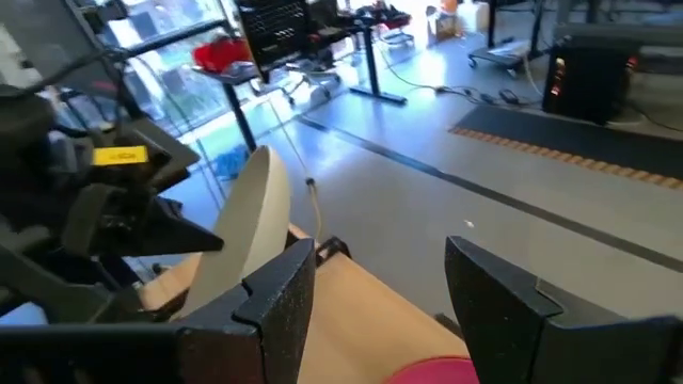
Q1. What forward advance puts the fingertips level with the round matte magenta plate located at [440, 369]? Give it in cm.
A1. approximately 16.8 centimetres

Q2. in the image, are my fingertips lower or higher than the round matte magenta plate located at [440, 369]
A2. higher

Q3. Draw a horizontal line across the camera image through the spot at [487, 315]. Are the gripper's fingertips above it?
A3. yes

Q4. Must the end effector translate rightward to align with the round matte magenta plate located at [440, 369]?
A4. yes

